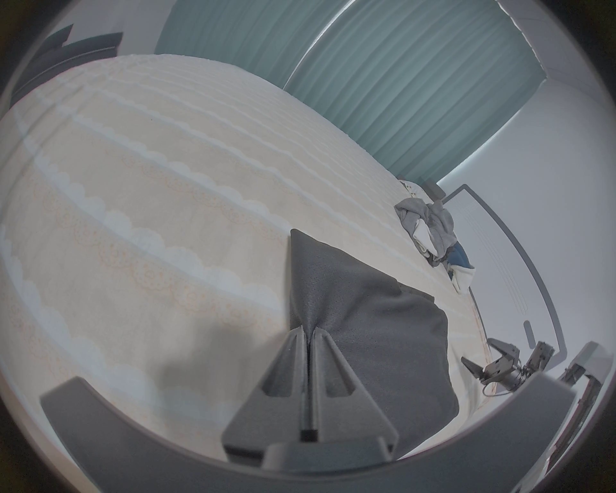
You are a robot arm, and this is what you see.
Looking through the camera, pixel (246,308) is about 4 in away.
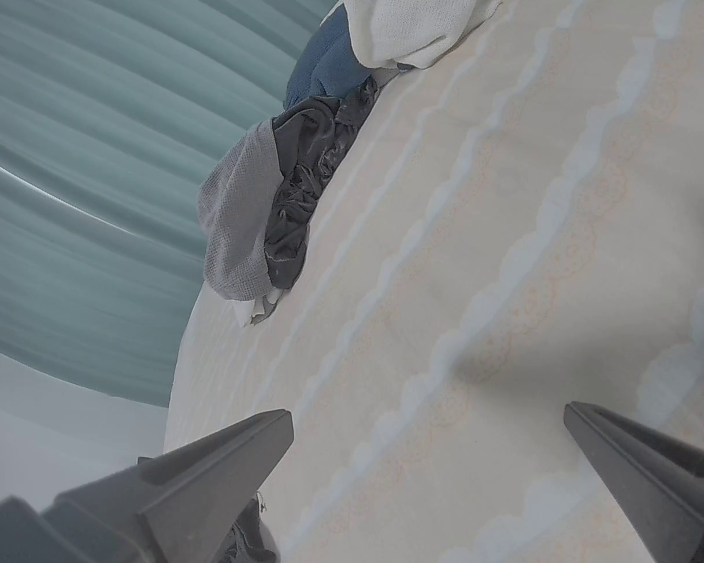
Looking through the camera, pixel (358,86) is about 13 in away.
